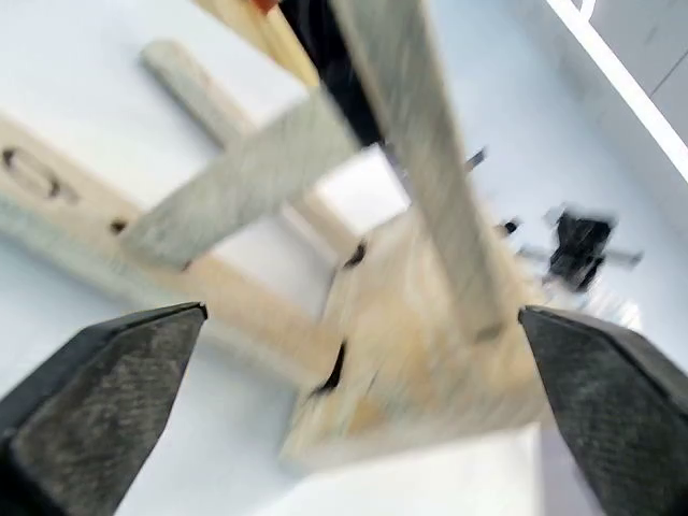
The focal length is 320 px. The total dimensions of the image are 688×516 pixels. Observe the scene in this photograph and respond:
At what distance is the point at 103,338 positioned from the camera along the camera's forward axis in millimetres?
61

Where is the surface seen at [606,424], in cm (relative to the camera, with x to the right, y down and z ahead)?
(5.0, 2.8, 6.4)

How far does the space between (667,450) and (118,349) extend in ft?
0.319

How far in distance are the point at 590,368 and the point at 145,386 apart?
0.311ft

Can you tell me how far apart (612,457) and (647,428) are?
0.038ft

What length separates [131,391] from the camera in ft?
0.217

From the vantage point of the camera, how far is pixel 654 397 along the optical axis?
55mm

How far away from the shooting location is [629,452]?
59 millimetres

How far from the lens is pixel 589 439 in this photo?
0.226ft

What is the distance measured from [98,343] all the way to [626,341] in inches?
3.98

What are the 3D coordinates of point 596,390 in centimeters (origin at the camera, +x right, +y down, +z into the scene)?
(5.0, 2.2, 6.7)

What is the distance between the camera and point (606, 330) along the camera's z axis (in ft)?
0.224

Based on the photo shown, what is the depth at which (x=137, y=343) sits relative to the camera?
0.067 meters

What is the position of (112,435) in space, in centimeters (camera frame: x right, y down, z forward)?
(-4.6, 2.9, 6.1)

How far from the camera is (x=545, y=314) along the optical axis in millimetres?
88

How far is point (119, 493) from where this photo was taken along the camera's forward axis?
0.062 m
